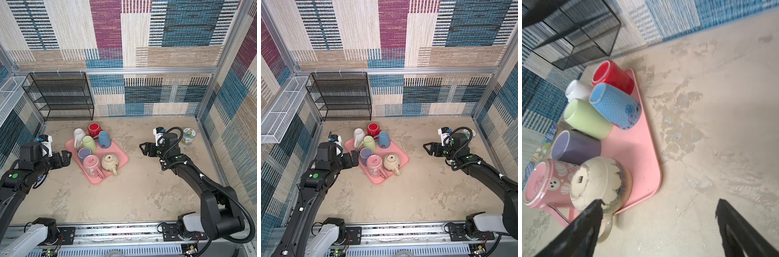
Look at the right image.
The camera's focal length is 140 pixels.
From the hand's current position, the cream mug near (x=598, y=180) is to the left.
The cream mug near (x=598, y=180) lies ahead of the gripper tips, along the gripper axis, by 120 mm.
